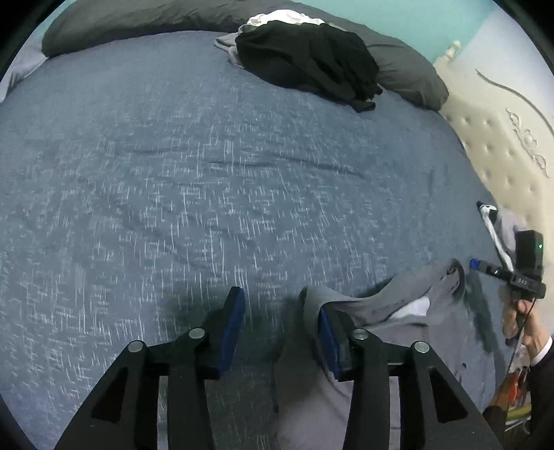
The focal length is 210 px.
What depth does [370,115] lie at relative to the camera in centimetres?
43.5

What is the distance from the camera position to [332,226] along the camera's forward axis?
223mm

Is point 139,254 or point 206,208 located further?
point 206,208

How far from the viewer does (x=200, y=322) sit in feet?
0.458

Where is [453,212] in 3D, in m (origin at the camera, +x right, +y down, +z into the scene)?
(0.421, -0.058, 0.388)

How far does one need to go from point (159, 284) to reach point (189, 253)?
0.034m

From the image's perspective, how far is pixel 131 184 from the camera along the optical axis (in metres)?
0.160

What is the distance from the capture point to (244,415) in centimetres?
12.2

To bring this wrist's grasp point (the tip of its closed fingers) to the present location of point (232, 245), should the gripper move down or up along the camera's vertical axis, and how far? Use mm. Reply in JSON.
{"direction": "up", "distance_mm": 27}

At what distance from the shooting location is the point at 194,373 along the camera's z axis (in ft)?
0.181

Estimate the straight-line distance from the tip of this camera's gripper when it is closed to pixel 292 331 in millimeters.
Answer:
55

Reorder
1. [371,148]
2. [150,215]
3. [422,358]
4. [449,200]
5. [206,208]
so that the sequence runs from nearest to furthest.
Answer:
[422,358]
[150,215]
[206,208]
[371,148]
[449,200]

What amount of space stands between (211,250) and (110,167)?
0.142 m

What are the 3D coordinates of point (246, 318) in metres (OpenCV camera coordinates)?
(-0.025, 0.063, 0.155)

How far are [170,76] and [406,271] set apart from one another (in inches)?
18.51

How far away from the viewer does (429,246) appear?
285 millimetres

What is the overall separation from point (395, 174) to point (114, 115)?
1.501ft

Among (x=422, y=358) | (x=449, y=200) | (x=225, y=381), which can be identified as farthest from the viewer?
(x=449, y=200)

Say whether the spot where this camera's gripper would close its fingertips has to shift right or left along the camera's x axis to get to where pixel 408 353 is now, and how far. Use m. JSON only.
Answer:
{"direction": "right", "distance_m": 0.053}

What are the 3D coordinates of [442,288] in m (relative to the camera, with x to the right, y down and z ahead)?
(0.244, 0.078, 0.244)

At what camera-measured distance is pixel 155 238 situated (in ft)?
0.494

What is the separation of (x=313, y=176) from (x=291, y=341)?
0.599 feet

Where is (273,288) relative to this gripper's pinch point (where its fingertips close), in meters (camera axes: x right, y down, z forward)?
(-0.004, 0.008, 0.041)

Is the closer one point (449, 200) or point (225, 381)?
point (225, 381)

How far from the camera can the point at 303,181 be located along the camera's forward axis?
23.7 centimetres

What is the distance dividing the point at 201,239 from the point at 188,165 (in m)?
0.082

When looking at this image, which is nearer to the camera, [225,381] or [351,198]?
[225,381]
